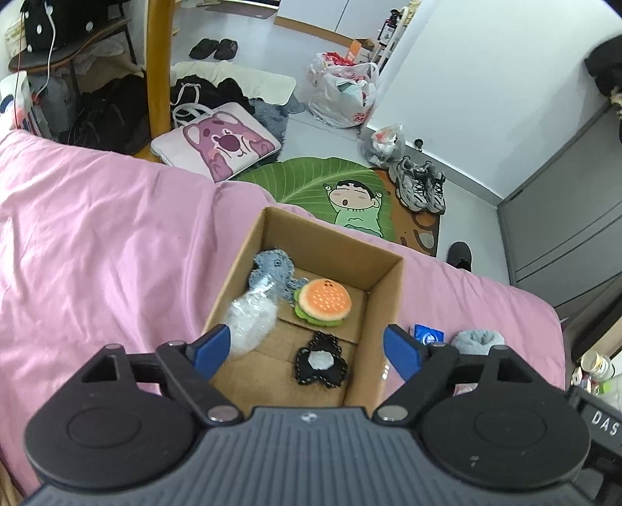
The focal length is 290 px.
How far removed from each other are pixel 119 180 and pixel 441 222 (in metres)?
1.199

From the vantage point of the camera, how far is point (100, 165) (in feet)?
1.064

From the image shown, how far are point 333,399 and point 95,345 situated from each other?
0.891 ft

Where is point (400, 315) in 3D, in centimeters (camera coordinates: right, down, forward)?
(12.6, 7.5, 37.5)

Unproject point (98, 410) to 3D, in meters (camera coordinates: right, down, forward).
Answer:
(-0.052, 0.037, 0.050)

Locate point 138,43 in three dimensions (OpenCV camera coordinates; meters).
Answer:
(-0.769, -0.983, 0.861)

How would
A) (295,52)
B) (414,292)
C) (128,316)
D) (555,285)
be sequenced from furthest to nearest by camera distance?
(295,52) > (555,285) > (414,292) > (128,316)

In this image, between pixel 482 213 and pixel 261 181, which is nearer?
pixel 261 181

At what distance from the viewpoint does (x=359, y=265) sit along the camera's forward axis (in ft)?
1.023

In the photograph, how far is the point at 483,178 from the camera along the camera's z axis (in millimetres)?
1281

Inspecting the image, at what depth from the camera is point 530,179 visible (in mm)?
1152

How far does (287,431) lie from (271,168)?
1.014 m

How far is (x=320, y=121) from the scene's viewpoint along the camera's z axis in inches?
47.78

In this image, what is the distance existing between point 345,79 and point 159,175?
3.281 feet

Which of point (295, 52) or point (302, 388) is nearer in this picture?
point (302, 388)

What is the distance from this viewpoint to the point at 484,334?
1.148 ft

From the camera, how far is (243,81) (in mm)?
1185

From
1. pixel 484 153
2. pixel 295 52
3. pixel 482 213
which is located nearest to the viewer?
pixel 484 153

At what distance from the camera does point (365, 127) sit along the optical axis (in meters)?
1.193

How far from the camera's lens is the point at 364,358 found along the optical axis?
0.281 m

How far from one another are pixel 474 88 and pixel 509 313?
0.986 m

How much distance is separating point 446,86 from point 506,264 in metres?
0.899

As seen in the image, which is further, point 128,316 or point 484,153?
point 484,153
